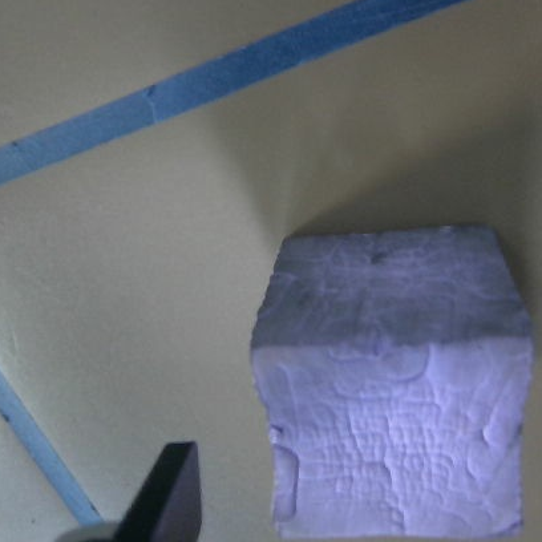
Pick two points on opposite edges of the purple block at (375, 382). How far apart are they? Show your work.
Real span ≈ 6.0 cm
Edges: (254, 383), (529, 381)
Span in the image = sqrt((529 - 254)^2 + (383 - 381)^2) = 275 px
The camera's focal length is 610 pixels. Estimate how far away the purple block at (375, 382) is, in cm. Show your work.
Depth = focal length * real span / span in the image = 610 * 6.0 / 275 = 13.3 cm
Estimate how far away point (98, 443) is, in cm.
22.1
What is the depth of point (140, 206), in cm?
18.3
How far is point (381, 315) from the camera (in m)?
0.140
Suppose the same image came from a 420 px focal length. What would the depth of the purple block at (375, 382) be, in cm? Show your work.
Depth = focal length * real span / span in the image = 420 * 6.0 / 275 = 9.2 cm
